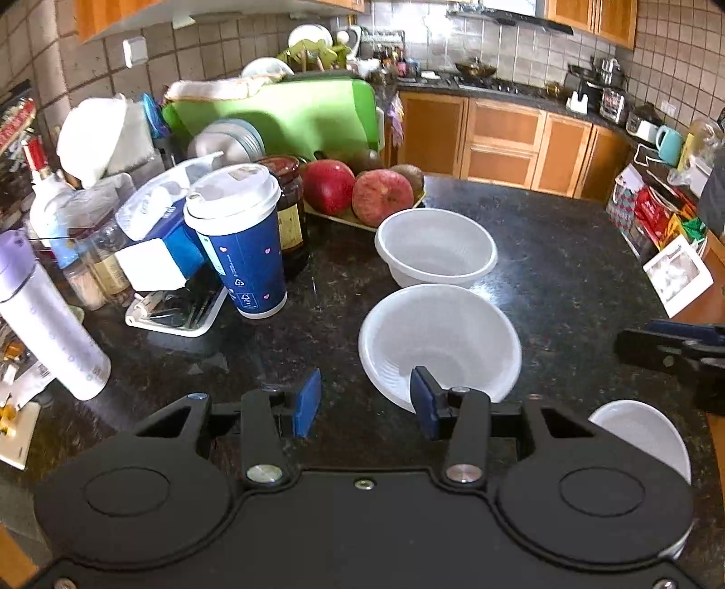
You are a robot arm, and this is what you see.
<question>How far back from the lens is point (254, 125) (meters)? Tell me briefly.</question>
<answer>It's 0.547 m away.</answer>
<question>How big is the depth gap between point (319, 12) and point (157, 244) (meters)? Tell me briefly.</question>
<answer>Roughly 1.271 m.</answer>
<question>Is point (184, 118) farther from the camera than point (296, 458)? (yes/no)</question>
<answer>yes</answer>
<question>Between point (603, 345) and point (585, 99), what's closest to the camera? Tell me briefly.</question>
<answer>It's point (603, 345).</answer>
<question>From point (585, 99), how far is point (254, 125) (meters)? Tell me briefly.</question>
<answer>About 2.560 m apart.</answer>
